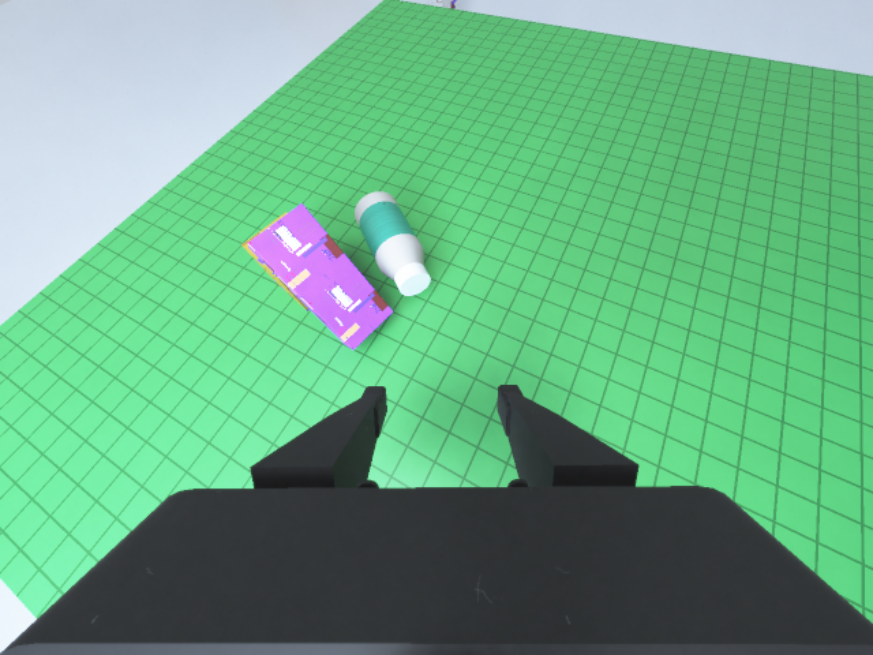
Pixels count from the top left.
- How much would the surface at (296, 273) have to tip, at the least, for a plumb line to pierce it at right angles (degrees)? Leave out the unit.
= 46
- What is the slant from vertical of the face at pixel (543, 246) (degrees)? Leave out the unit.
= 90
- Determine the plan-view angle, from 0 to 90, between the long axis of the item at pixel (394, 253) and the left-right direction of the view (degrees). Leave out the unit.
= 65
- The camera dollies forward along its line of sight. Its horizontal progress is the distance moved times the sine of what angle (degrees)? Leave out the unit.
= 26
